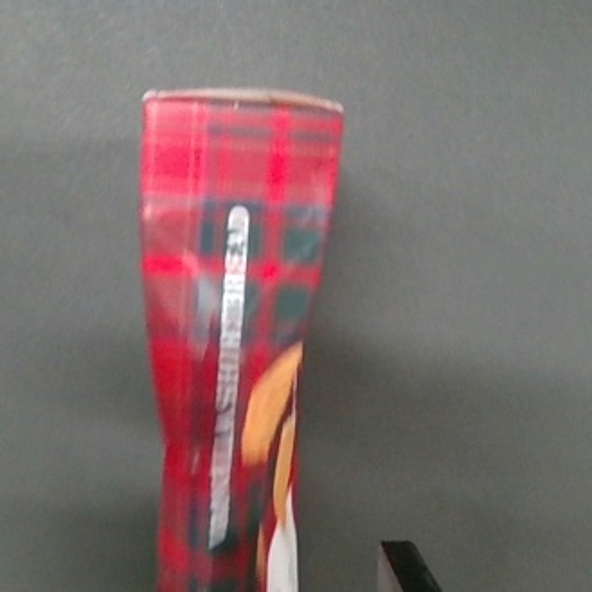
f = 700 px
### need to line the fingers up with the red cookie box at pixel [234, 351], which way, left or right?
right

### In the gripper frame, how far must I translate up or down so I'm aligned with the red cookie box at pixel [234, 351]? Answer in centimetres.
4.8 centimetres up

### distance from camera to the red cookie box at pixel [234, 351]? Answer in centimetres.
approximately 15.0 centimetres

